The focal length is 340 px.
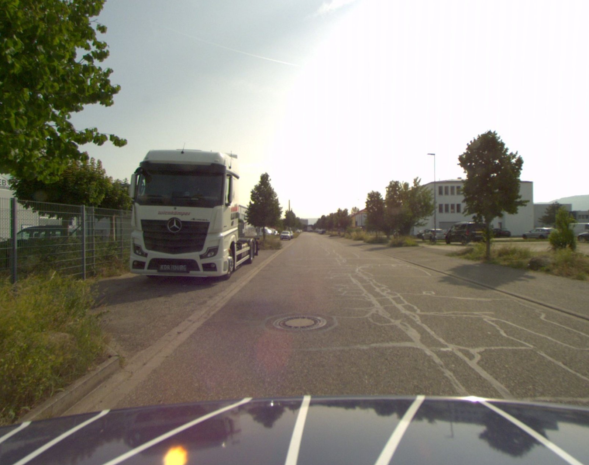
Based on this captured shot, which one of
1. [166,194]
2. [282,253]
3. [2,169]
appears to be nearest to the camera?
[2,169]

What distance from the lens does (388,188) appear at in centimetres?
2955

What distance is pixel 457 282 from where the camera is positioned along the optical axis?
10398 mm

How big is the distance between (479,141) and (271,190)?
16014 mm

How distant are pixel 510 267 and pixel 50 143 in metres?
14.5

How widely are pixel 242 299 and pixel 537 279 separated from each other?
9031 mm

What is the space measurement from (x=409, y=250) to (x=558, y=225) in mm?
9491

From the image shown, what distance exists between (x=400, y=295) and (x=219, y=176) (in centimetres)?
558

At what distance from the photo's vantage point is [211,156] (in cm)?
1027

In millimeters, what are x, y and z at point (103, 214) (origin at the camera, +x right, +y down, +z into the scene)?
(-7832, -768, 14168)

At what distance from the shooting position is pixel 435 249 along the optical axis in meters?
24.3

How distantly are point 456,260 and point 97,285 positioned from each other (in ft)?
49.2

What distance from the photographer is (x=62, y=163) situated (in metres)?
3.58

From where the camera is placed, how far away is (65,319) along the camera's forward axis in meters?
3.79

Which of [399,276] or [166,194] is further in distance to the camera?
[399,276]

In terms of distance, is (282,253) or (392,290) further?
(282,253)

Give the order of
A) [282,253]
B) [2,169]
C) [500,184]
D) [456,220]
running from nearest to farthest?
1. [2,169]
2. [500,184]
3. [282,253]
4. [456,220]

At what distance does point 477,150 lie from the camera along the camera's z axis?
565 inches

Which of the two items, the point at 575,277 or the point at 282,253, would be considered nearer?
the point at 575,277

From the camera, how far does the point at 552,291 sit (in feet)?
27.4

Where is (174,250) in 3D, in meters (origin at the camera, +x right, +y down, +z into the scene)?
(-3.02, 0.46, 8.70)

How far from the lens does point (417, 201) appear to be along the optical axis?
38664 mm

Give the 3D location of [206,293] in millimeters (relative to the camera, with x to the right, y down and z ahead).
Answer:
(-2199, 1534, 8619)
